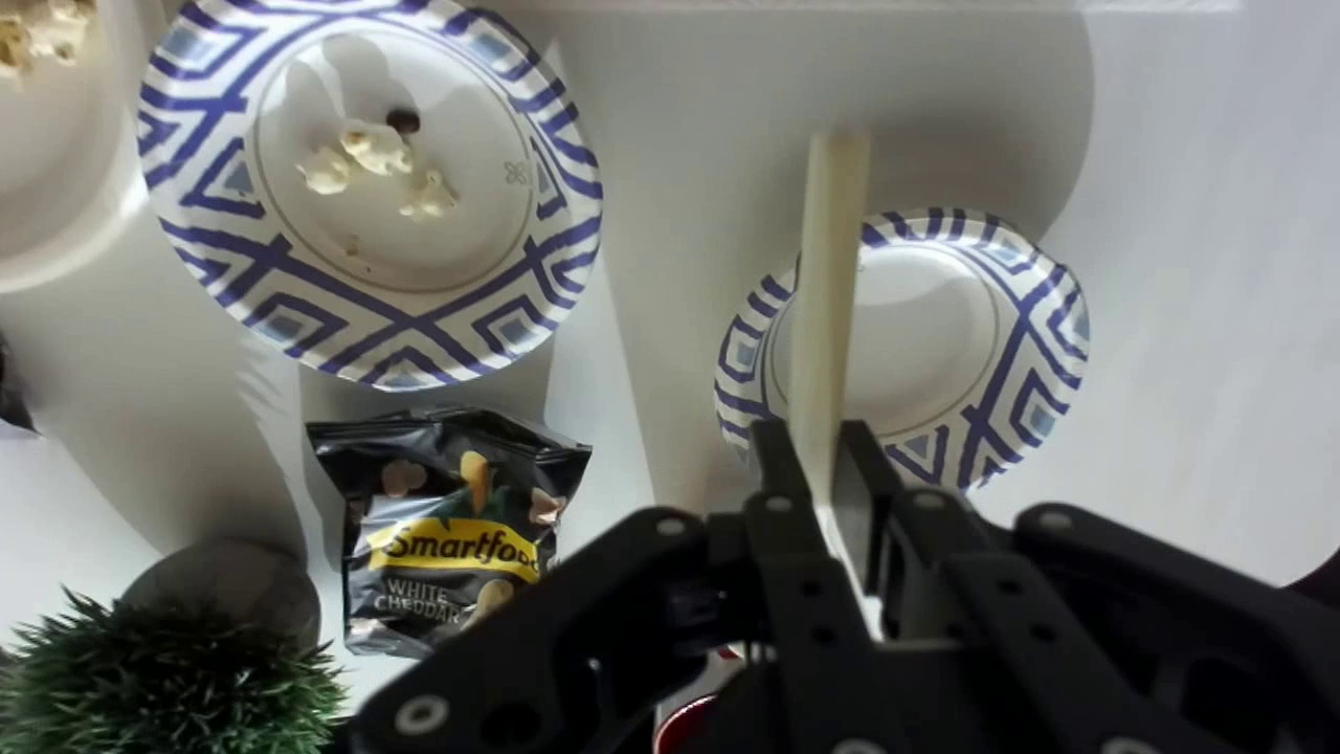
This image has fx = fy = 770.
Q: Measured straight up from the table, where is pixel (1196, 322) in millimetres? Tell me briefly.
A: Its height is 0 millimeters.
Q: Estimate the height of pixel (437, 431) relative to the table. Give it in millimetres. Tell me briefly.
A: It's 22 millimeters up.
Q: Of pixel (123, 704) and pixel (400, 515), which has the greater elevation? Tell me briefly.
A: It's pixel (123, 704).
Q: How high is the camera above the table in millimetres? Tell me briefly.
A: It's 288 millimeters up.
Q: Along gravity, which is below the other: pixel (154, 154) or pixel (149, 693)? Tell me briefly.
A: It's pixel (154, 154).
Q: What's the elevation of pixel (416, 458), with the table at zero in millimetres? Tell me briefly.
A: Its height is 23 millimeters.
